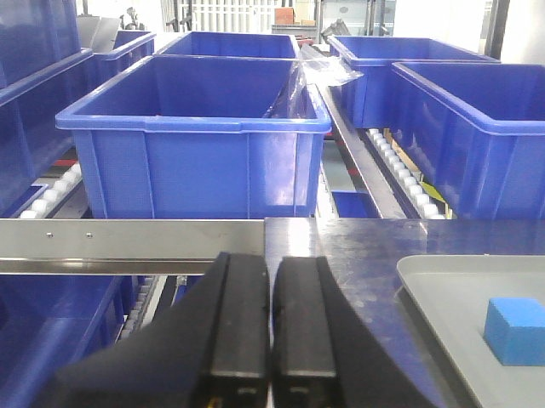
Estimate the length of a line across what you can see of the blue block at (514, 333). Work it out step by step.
Real size ≈ 4.9 cm
Edges: (514, 297), (514, 365)
Size in pixels = 365 − 297 = 68 px
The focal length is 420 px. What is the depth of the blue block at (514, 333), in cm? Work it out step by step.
Distance = focal length × real size ÷ size in pixels = 420 × 4.9 ÷ 68 = 30.3 cm
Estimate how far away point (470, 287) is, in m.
0.41
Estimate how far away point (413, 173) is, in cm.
85.1
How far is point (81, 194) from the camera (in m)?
0.68
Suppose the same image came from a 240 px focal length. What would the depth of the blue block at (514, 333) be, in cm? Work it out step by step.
Distance = focal length × real size ÷ size in pixels = 240 × 4.9 ÷ 68 = 17.3 cm
